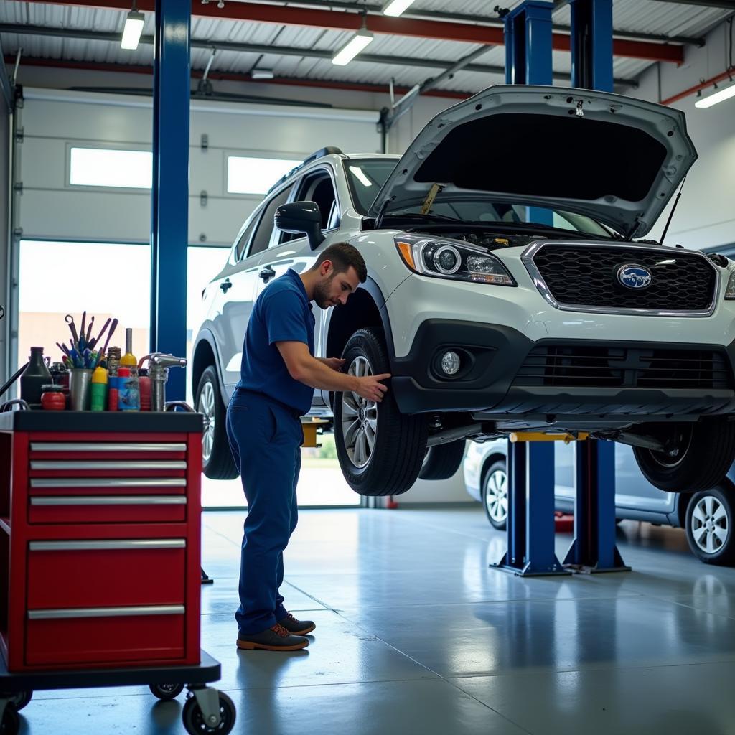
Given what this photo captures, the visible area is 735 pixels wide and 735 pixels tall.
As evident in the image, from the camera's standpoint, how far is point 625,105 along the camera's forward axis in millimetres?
3869

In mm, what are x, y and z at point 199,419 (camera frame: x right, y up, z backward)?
(-516, -159, -2875)

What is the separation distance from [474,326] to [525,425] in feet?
2.53

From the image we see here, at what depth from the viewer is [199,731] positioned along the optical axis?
2822 mm

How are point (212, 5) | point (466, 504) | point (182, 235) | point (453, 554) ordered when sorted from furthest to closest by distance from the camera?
point (466, 504)
point (212, 5)
point (453, 554)
point (182, 235)

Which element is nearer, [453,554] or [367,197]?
[367,197]

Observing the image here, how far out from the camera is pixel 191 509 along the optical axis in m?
2.82

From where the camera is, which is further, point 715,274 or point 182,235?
point 182,235

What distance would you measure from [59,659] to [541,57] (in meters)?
5.22

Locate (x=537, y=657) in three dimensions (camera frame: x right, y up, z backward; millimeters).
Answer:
(732, -1243, -4027)

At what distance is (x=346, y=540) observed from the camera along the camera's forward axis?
8531 mm

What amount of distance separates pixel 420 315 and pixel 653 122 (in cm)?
146

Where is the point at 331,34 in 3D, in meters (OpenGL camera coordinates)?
(-0.42, 3.91, -11.00)

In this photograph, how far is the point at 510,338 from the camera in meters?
3.36

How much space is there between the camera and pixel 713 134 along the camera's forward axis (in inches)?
451

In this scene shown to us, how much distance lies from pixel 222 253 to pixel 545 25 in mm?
6293

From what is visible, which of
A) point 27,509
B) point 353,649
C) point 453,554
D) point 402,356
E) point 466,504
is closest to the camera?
point 27,509

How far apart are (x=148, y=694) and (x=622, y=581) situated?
12.4 ft

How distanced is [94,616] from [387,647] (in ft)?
5.88

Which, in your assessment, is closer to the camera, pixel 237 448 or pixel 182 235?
pixel 237 448

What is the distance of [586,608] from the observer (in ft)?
17.1

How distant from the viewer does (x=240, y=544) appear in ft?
27.1

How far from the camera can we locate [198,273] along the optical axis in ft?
38.7
